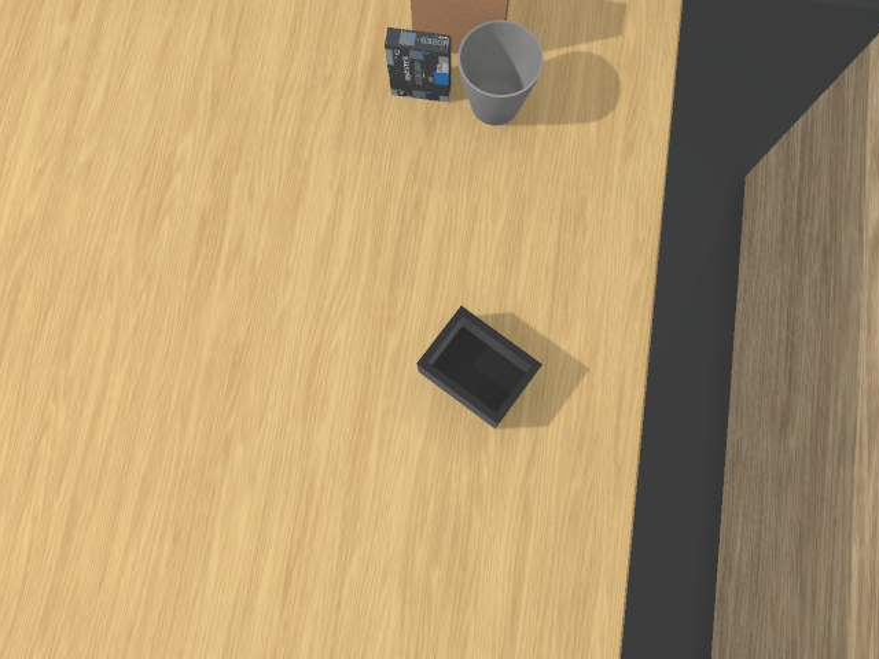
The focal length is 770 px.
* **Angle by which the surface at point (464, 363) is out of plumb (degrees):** 90°
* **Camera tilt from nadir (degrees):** 12°
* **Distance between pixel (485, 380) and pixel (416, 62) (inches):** 10 in
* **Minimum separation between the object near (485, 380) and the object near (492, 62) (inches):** 6 in
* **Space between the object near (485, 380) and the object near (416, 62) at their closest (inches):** 7 in
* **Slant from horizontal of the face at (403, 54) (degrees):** 89°
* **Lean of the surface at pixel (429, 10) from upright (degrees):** 0°
